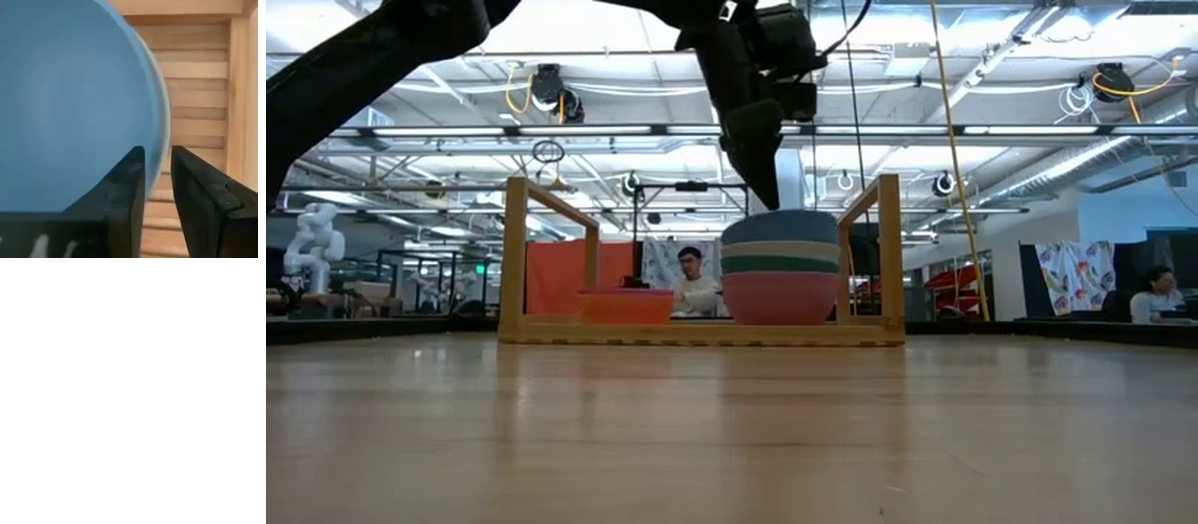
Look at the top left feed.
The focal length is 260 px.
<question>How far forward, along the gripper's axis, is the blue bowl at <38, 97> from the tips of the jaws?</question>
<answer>0.082 m</answer>
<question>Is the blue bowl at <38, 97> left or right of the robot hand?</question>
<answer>left</answer>
